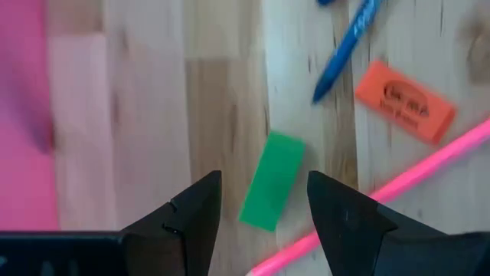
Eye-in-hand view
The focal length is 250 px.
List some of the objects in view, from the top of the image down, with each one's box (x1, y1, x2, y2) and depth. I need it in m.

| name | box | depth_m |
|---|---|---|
| blue pen | [312, 0, 383, 104] | 0.123 |
| pink sheet | [0, 0, 58, 230] | 0.139 |
| orange eraser | [356, 61, 456, 143] | 0.120 |
| pink stick | [247, 119, 490, 276] | 0.121 |
| green rectangular block | [239, 132, 304, 232] | 0.126 |

